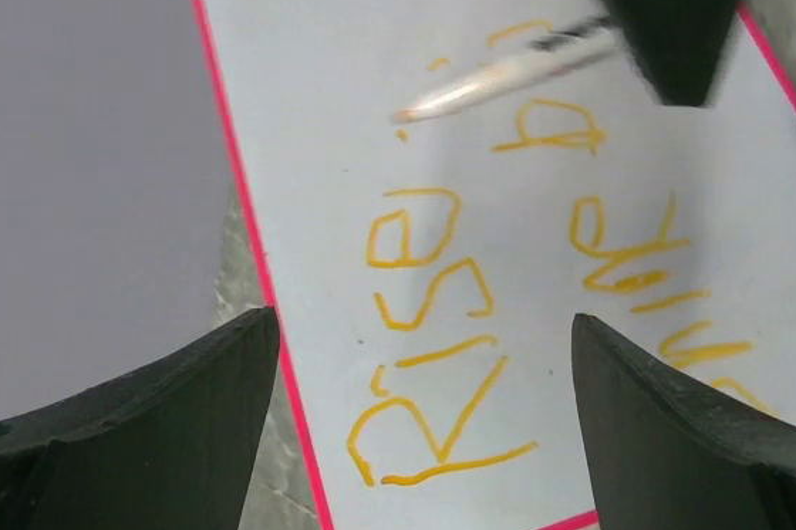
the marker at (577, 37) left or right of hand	right
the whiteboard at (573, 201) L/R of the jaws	right
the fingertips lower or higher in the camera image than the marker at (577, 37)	lower
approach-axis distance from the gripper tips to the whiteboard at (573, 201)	14 cm
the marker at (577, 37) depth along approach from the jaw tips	5 cm
